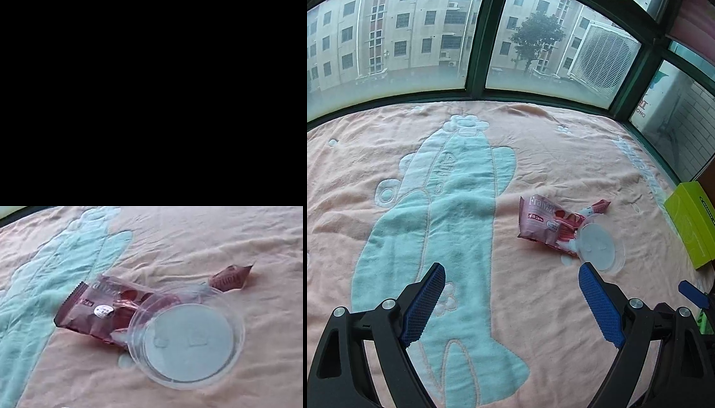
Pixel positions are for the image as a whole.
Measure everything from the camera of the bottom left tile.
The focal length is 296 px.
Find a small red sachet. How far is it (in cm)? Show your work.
Pixel: (230, 276)
Opposite edges: (208, 282), (249, 274)
Span in pixels = √((249 − 208)² + (282 − 274)²) = 42 px
Real span ≈ 4.2 cm
Depth = focal length × real span / span in pixels = 296 × 4.2 / 42 = 29.6 cm
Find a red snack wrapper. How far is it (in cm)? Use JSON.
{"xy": [100, 310], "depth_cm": 26.9}
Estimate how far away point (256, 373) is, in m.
0.224
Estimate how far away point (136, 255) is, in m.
0.359
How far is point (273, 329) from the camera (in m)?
0.249
